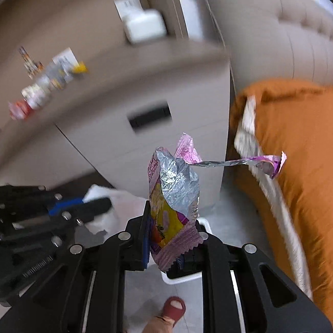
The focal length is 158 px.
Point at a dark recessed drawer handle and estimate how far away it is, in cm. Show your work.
Position in the image: (150, 118)
Edges: (130, 125), (169, 109)
Size in the image = √((169 - 130)² + (125 - 109)²) = 42 px
Actual size ≈ 6.7 cm
Distance = focal length × actual size / size in the image = 158 × 6.7 / 42 = 25.2 cm
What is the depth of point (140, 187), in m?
0.396
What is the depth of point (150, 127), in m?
0.255
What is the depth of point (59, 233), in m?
0.072
